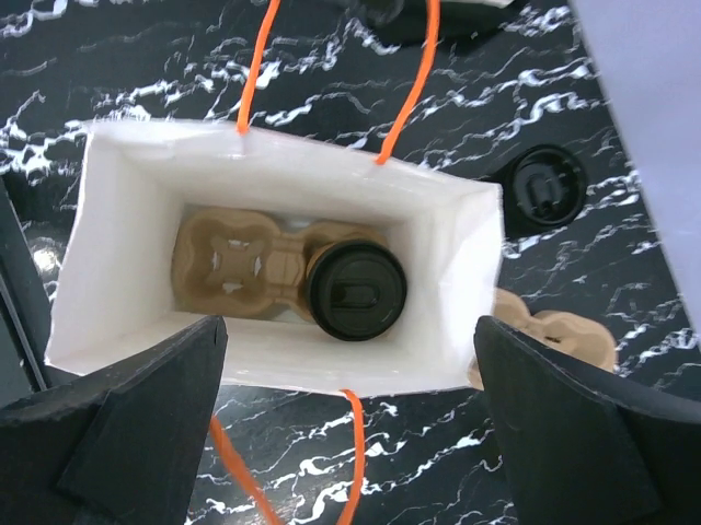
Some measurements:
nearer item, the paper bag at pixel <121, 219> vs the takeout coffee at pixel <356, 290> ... The paper bag
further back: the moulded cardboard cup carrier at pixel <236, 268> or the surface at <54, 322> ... The moulded cardboard cup carrier at pixel <236, 268>
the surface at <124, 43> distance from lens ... 45.8 centimeters
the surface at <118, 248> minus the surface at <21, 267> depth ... -18.5 centimeters
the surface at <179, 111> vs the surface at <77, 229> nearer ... The surface at <77, 229>
